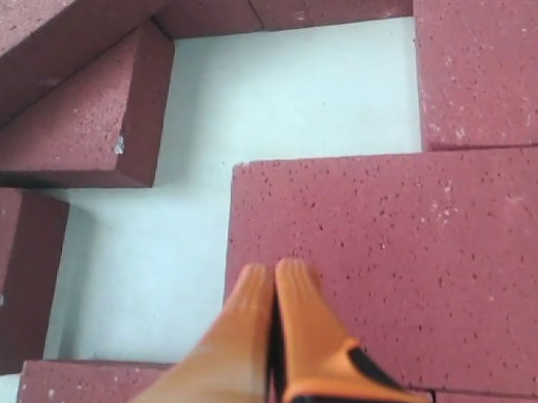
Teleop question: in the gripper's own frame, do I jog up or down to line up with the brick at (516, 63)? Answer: Up.
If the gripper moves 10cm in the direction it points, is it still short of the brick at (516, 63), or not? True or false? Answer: True.
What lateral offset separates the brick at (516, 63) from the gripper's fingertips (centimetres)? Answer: Right by 13.3cm.
